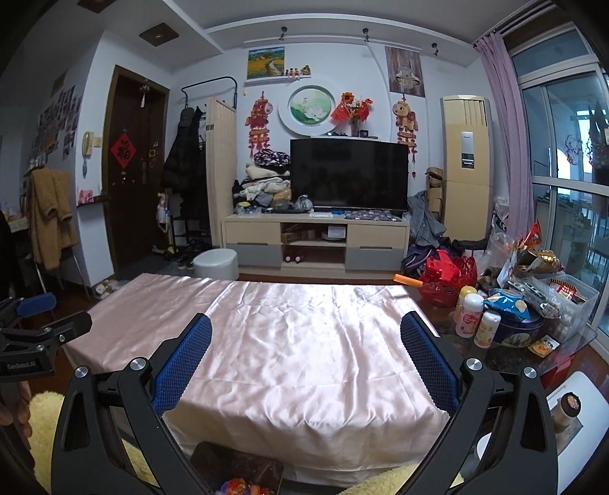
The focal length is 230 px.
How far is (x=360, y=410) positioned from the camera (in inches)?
12.17

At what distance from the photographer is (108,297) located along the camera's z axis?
611 mm

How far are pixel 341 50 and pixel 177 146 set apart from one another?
6.559 ft

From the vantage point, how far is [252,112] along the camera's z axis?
204.7 cm

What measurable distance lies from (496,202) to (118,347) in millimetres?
2507

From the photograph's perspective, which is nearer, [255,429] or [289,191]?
[255,429]

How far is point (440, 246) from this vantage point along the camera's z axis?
1658 mm

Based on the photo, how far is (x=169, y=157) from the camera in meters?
2.019

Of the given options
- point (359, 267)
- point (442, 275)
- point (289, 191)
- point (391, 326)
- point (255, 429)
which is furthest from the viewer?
point (289, 191)

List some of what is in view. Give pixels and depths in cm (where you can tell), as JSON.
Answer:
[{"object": "red basket", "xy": [449, 278], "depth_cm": 59.7}, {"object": "TV cabinet", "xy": [316, 244], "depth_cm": 183.9}, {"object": "glass side table", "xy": [512, 356]}, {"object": "white stool", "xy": [215, 265], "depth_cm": 146.0}]

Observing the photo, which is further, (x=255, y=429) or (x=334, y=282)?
(x=334, y=282)

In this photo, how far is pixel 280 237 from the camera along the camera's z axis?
5.969 feet

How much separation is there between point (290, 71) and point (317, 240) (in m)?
1.782

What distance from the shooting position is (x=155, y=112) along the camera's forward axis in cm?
199.6

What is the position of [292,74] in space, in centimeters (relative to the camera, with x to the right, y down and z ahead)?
(-11.8, -180.0, 189.9)

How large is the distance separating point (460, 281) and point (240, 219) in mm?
1606

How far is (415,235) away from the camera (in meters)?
1.725

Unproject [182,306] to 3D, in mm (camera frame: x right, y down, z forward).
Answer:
(-366, 168, 624)
